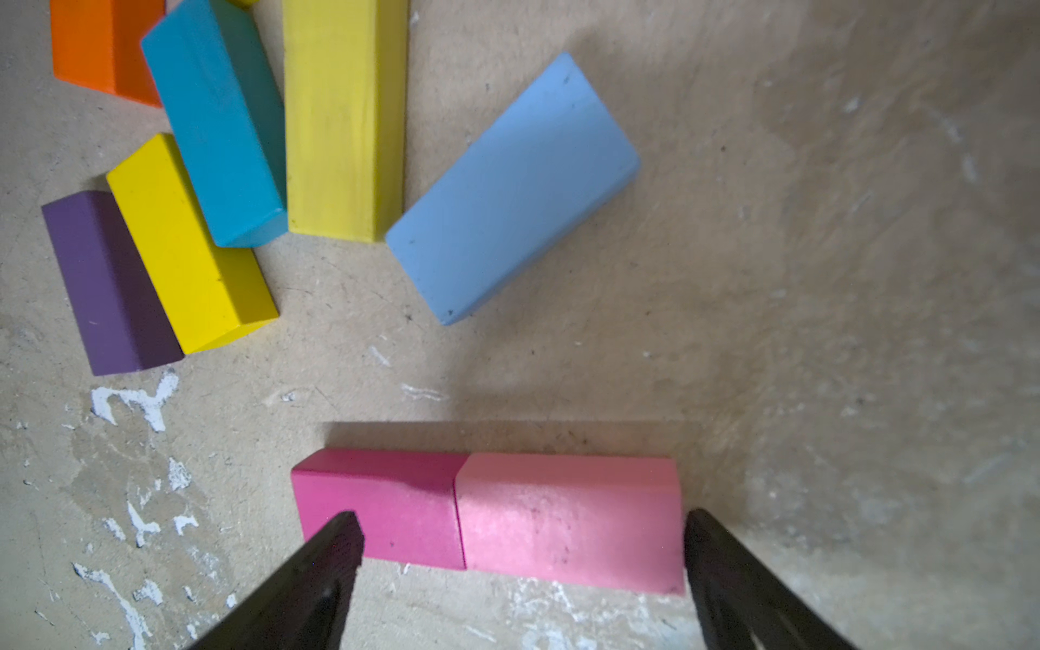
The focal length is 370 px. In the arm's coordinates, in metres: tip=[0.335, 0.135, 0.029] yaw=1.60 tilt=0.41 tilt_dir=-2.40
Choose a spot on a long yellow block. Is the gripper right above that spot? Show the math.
Long yellow block: pixel (344, 112)
Where the gripper would land: (523, 521)
Gap right in the image: about -0.050 m
Gap up in the image: about 0.101 m
Image right, in the arm's axes = (cos(yaw), sin(yaw)) = (cos(1.60), sin(1.60)) = (-0.029, 1.000)
Image up, in the arm's axes = (-sin(yaw), cos(yaw)) = (-1.000, -0.029)
Move = gap right * image right + gap up * image up = -0.050 * (-0.029, 1.000) + 0.101 * (-1.000, -0.029) = (-0.100, -0.053) m
New position = tip + move = (0.335, 0.135) + (-0.100, -0.053) = (0.235, 0.082) m
Distance to move = sqrt((-0.100)^2 + (-0.053)^2) = 0.113 m
Lined up (within 0.02 m)? 0.113 >= 0.02, so no
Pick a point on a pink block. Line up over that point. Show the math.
Pink block: pixel (568, 524)
Where the gripper would land: (523, 521)
Gap right in the image: about 0.012 m
Gap up in the image: about 0.002 m
Image right, in the arm's axes = (cos(yaw), sin(yaw)) = (cos(1.60), sin(1.60)) = (-0.029, 1.000)
Image up, in the arm's axes = (-sin(yaw), cos(yaw)) = (-1.000, -0.029)
Move = gap right * image right + gap up * image up = 0.012 * (-0.029, 1.000) + 0.002 * (-1.000, -0.029) = (-0.002, 0.012) m
New position = tip + move = (0.335, 0.135) + (-0.002, 0.012) = (0.333, 0.147) m
Distance to move = sqrt((-0.002)^2 + 0.012^2) = 0.012 m
Lined up before the move (within 0.02 m)? 0.012 < 0.02, so yes
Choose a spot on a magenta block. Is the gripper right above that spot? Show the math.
Magenta block: pixel (382, 507)
Where the gripper would land: (523, 521)
Gap right in the image: about -0.045 m
Gap up in the image: about -0.006 m, ignoring height (the point only appears above the landing spot because of the viewpoint)
Image right, in the arm's axes = (cos(yaw), sin(yaw)) = (cos(1.60), sin(1.60)) = (-0.029, 1.000)
Image up, in the arm's axes = (-sin(yaw), cos(yaw)) = (-1.000, -0.029)
Move = gap right * image right + gap up * image up = -0.045 * (-0.029, 1.000) + (-0.006) * (-1.000, -0.029) = (0.007, -0.045) m
New position = tip + move = (0.335, 0.135) + (0.007, -0.045) = (0.342, 0.090) m
Distance to move = sqrt(0.007^2 + (-0.045)^2) = 0.046 m
Lined up (within 0.02 m)? 0.046 >= 0.02, so no
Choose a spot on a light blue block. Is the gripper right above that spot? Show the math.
Light blue block: pixel (511, 192)
Where the gripper would land: (523, 521)
Gap right in the image: about -0.005 m
Gap up in the image: about 0.080 m
Image right, in the arm's axes = (cos(yaw), sin(yaw)) = (cos(1.60), sin(1.60)) = (-0.029, 1.000)
Image up, in the arm's axes = (-sin(yaw), cos(yaw)) = (-1.000, -0.029)
Move = gap right * image right + gap up * image up = -0.005 * (-0.029, 1.000) + 0.080 * (-1.000, -0.029) = (-0.080, -0.007) m
New position = tip + move = (0.335, 0.135) + (-0.080, -0.007) = (0.255, 0.128) m
Distance to move = sqrt((-0.080)^2 + (-0.007)^2) = 0.080 m
Lined up (within 0.02 m)? 0.080 >= 0.02, so no
